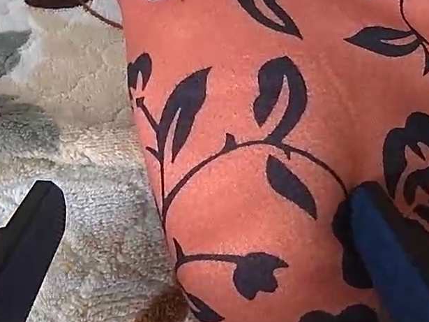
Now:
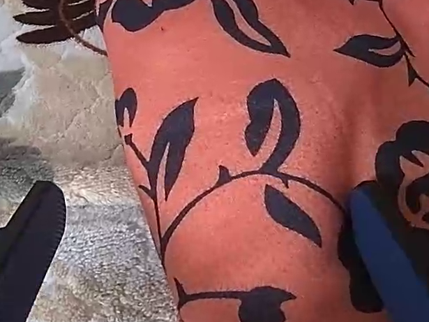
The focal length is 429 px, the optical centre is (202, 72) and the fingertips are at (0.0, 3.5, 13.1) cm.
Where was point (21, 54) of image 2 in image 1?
[28, 17]
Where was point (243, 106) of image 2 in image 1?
[254, 79]
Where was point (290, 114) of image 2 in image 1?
[298, 91]
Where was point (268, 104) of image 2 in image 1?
[278, 80]
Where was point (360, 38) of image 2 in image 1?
[372, 29]
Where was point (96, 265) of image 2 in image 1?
[95, 223]
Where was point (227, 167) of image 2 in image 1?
[234, 135]
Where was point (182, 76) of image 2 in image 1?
[198, 46]
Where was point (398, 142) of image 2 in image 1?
[406, 130]
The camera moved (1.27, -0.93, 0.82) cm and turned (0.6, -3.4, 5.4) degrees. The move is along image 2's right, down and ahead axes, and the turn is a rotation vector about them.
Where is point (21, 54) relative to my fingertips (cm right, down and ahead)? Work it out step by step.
Match in image 1: (28, 17)
Lens distortion: significant, but it mostly cancels in the depth
Corrected for the turn = (28, 17) rotated by (-0.6, 3.4, -5.4) degrees = (53, 38)
Disparity in x = 53 - 21 = 32 px
Pixels from centre = 53 - 202 = -149 px
Depth = (focal length × move right - pixels from centre × move ahead) / disparity = (429 × 1.27 - (-149) × 0.82) / 32 = (544.83 - (-122.18)) / 32 = 667.01 / 32 = 20.8 cm
Right of the camera ≈ -9.4 cm
Down from the camera ≈ -0.9 cm
From the fingertips = (right, down, depth) - fingertips = (-9.4, -0.9, 20.8) - (0.0, 3.5, 13.1) = (-9.4, -4.4, 7.7) cm
Between the fingers? no
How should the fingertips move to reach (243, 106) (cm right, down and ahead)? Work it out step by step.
Match in image 1: (254, 79)
Lens distortion: small
Corrected for the turn = (254, 79) rotated by (-0.6, 3.4, -5.4) degrees = (281, 77)
Disparity in x = 281 - 243 = 38 px
Pixels from centre = 281 - 202 = 79 px
Depth = (focal length × move right - pixels from centre × move ahead) / disparity = (429 × 1.27 - 79 × 0.82) / 38 = (544.83 - 64.78) / 38 = 480.05 / 38 = 12.6 cm
Right of the camera = (x - centre x) × depth / focal length = (243 - 202) × 12.6 / 429 = 1.2 cm
Down from the camera = (y - centre y) × depth / focal length = (106 - 72) × 12.6 / 429 = 1.0 cm
From the fingertips = (right, down, depth) - fingertips = (1.2, 1.0, 12.6) - (0.0, 3.5, 13.1) = (1.2, -2.5, -0.5) cm
Between the fingers? no
